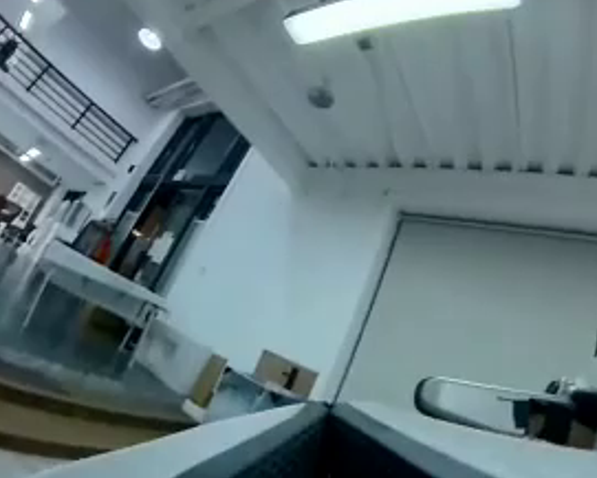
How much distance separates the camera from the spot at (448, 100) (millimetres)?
approximately 1978 mm
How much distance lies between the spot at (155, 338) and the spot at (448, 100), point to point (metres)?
approximately 3.453 m
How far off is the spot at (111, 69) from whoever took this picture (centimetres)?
approximately 654.6 cm
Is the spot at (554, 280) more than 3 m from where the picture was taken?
no
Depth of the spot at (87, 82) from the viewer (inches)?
approximately 245.2 in
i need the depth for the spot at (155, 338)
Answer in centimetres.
approximately 330.3 cm
